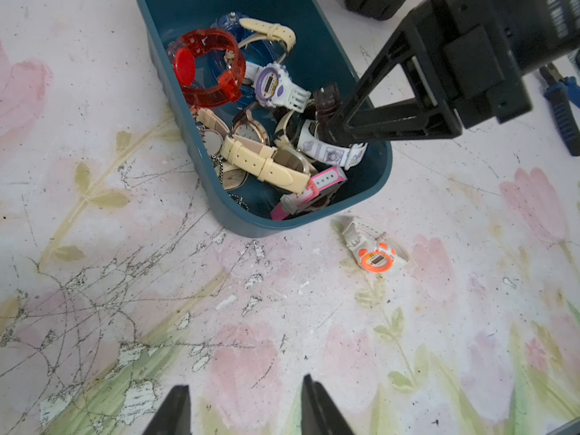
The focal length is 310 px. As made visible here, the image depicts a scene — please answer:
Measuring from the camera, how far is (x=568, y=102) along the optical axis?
52.2 centimetres

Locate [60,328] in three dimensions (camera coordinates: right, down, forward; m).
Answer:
(-0.160, 0.072, 0.190)

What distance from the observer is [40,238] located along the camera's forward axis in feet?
0.66

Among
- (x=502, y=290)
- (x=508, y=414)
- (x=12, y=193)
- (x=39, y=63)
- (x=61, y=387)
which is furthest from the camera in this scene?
(x=502, y=290)

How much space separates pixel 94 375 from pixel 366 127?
24.3 centimetres

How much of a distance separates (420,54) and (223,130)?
0.16m

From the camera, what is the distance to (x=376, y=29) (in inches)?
17.22

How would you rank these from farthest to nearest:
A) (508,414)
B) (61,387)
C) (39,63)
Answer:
(508,414)
(39,63)
(61,387)

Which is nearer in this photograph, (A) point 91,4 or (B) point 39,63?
(B) point 39,63

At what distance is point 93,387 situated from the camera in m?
0.19

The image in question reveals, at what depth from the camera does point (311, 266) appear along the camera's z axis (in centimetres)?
28.5

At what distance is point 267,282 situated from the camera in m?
0.26

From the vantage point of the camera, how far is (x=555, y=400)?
13.68 inches

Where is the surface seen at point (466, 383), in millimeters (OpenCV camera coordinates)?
(163, 147, 310)

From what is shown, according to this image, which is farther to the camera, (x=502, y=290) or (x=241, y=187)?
(x=502, y=290)

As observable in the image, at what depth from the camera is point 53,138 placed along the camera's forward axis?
0.23 meters

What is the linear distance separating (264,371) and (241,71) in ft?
0.76

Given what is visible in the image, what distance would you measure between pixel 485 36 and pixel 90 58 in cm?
29.6

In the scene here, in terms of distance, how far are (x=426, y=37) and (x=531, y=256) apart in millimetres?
346

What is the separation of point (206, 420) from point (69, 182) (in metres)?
0.20

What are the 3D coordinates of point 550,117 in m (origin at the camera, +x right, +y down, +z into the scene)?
(0.387, -0.140, 0.530)

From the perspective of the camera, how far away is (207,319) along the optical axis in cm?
23.2

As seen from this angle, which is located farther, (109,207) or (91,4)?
(91,4)
